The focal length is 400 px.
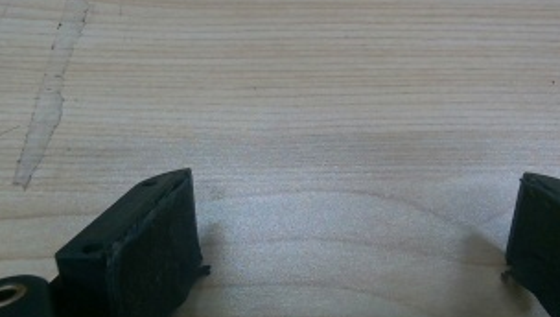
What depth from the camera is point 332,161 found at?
116mm

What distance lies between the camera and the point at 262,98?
0.129 meters

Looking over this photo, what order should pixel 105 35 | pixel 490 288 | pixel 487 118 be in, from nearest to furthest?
pixel 490 288, pixel 487 118, pixel 105 35

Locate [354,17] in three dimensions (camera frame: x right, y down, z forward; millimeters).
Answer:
(27, -50, 143)

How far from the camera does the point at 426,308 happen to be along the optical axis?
3.71 inches

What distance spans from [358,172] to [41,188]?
0.299 ft

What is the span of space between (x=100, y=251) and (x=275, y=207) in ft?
0.179

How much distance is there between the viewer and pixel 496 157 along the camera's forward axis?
0.110 meters

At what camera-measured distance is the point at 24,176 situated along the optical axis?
0.404 ft

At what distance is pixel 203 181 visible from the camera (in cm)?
11.7

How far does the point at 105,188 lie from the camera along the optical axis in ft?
0.390

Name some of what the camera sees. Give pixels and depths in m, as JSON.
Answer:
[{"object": "light wooden table", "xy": [341, 72], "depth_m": 0.131}]

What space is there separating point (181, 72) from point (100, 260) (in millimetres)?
86

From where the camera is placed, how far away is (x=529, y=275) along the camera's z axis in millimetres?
86

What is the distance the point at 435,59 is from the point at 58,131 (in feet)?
0.398

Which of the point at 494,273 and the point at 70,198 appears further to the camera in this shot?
the point at 70,198

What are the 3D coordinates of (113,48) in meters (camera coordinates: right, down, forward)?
(-0.056, -0.037, 0.144)

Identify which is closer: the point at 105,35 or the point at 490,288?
the point at 490,288
